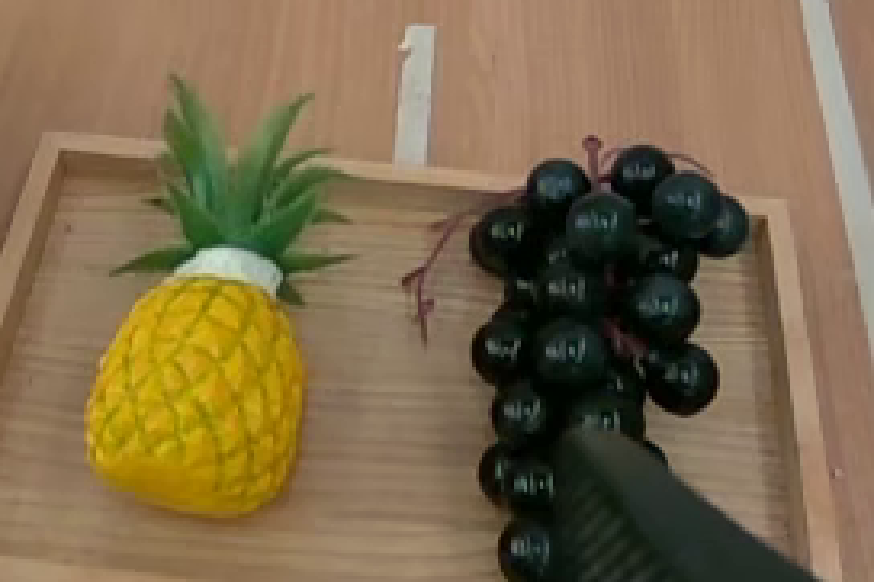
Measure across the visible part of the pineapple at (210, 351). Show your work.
Physical size ≈ 12.4 cm
Endpoints: (173, 506), (265, 121)
Apparent size = √((265 - 173)² + (506 - 121)²) = 396 px
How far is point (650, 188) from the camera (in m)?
0.395
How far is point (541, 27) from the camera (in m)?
0.512
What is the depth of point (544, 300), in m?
0.369
